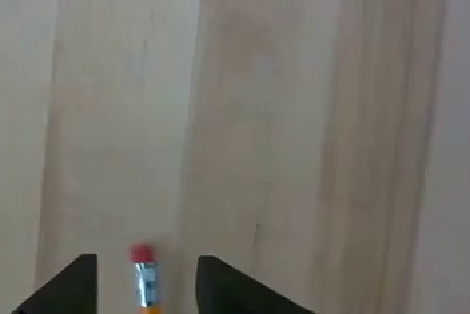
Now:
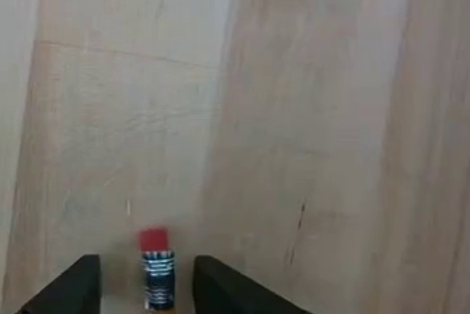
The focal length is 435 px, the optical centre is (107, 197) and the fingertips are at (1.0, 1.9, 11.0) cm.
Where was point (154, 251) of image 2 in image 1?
[142, 263]
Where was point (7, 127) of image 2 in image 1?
[32, 174]
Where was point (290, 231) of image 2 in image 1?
[248, 242]
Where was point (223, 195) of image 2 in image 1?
[194, 217]
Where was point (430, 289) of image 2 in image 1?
[366, 284]
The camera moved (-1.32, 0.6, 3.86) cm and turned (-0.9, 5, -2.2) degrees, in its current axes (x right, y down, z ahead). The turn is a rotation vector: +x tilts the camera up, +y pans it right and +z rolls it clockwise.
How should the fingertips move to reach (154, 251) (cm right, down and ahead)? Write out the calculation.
Same point in image 1: (142, 263)
Lens distortion: small
Without the rotation = (142, 263) rotated by (0.9, -5, 2.2) degrees = (102, 256)
Parallax in x = 102 - 154 = -52 px
Pixels from centre = 102 - 107 = -5 px
Depth = (focal length · move right - pixels from centre · move ahead) / parallax = (435 · (-1.32) - (-5) · 3.86) / (-52) = (-574.2 - (-19.3)) / (-52) = -554.9 / (-52) = 10.7 cm
Right of the camera = (x - centre x) · depth / focal length = (154 - 107) · 10.7 / 435 = 1.2 cm
Down from the camera = (y - centre y) · depth / focal length = (251 - 197) · 10.7 / 435 = 1.3 cm
Offset = (right, down, depth) - fingertips = (1.2, 1.3, 10.7) - (1.0, 1.9, 11.0) = (0.2, -0.6, -0.3) cm
Would closing now pinch that exact spot? yes
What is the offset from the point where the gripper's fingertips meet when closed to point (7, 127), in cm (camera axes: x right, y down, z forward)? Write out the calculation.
Same point in image 1: (32, 174)
Lens distortion: small
Without the rotation = (32, 174) rotated by (0.9, -5, 2.2) degrees = (-7, 163)
Parallax in y = 163 - 127 = 36 px
Pixels from centre = 163 - 197 = -34 px
Depth = (focal length · move down - pixels from centre · move ahead) / parallax = (435 · 0.6 - (-34) · 3.86) / 36 = (261 - (-131.24)) / 36 = 392.24 / 36 = 10.9 cm
Right of the camera = (x - centre x) · depth / focal length = (7 - 107) · 10.9 / 435 = -2.5 cm
Down from the camera = (y - centre y) · depth / focal length = (127 - 197) · 10.9 / 435 = -1.8 cm
Offset = (right, down, depth) - fingertips = (-2.5, -1.8, 10.9) - (1.0, 1.9, 11.0) = (-3.5, -3.7, -0.1) cm
Would closing now pinch that exact spot? no
